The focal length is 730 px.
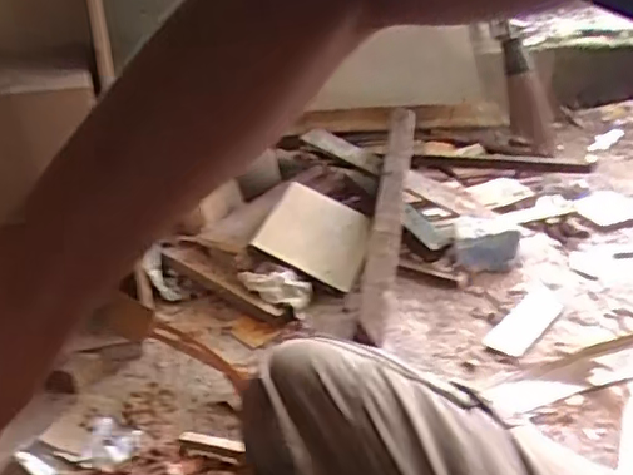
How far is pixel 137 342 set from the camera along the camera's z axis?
1215 mm

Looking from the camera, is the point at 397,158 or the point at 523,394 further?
the point at 397,158

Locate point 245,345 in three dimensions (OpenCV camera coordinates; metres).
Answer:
(-0.123, 0.185, 1.249)

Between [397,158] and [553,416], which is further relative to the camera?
[397,158]

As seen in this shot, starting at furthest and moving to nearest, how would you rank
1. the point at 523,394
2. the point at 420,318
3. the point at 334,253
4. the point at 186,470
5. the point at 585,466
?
the point at 334,253
the point at 420,318
the point at 523,394
the point at 186,470
the point at 585,466

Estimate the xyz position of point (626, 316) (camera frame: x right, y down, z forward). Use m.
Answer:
(0.549, 0.140, 1.293)

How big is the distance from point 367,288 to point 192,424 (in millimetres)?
364

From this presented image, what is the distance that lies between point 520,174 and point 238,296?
0.87 m

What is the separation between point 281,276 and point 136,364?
11.93 inches

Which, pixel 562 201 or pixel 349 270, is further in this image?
pixel 562 201

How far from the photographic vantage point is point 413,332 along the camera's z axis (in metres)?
1.26

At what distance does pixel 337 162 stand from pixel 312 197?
0.17 meters

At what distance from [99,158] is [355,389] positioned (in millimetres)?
311

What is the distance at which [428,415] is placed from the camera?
20.85 inches

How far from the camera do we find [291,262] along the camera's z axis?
1409 millimetres

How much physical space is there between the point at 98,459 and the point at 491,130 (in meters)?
1.35

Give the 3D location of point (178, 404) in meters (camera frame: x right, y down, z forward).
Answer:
(-0.212, 0.256, 1.115)

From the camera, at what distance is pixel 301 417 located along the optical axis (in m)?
0.56

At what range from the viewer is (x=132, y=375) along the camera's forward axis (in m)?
1.18

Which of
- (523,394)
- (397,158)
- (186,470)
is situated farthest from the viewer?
(397,158)

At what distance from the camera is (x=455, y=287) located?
54.53 inches

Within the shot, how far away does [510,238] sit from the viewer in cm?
146.6

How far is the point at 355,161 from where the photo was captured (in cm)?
170.3
